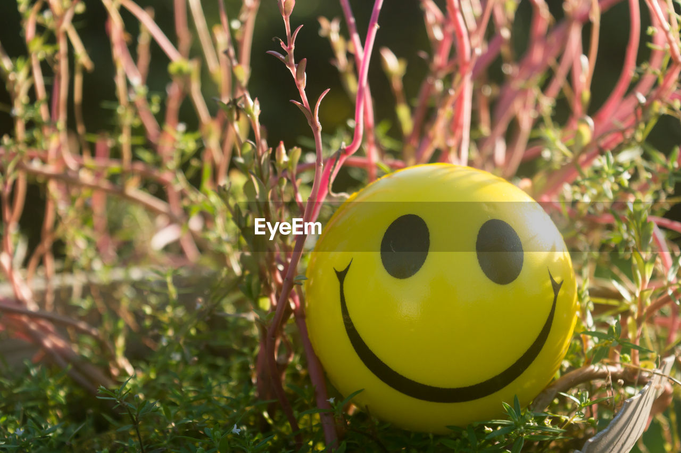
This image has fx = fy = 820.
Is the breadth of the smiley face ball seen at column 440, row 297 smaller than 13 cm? yes
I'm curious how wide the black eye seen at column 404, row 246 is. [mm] Maybe 10 mm.
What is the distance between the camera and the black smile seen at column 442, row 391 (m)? 0.18 m or so.
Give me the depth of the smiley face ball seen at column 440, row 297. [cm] Depth: 18 cm.
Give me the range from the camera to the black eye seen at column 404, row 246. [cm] 18 cm, roughly.
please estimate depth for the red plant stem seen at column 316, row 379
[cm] It's 20 cm away.
